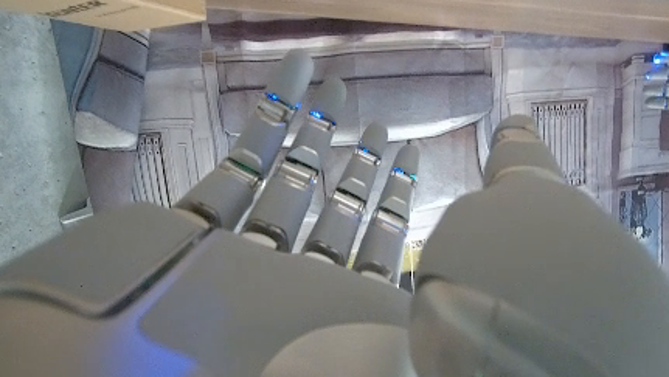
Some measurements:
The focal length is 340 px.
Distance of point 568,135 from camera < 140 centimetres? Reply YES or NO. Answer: YES.
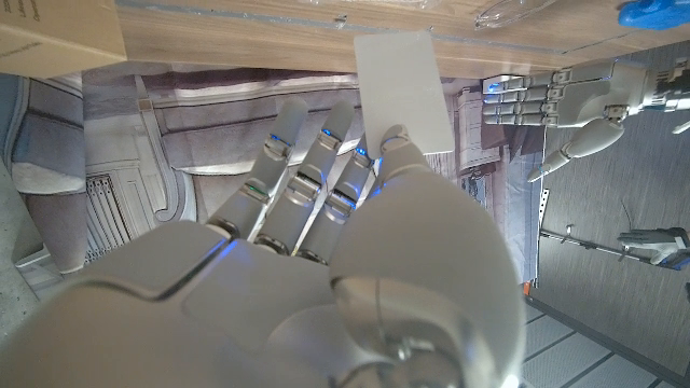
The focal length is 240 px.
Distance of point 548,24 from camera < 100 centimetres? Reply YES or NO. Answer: YES.
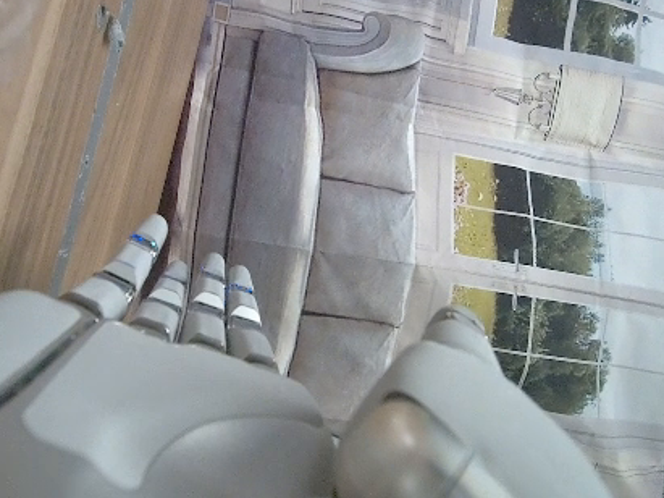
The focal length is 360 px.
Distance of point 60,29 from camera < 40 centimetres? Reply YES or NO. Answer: YES.
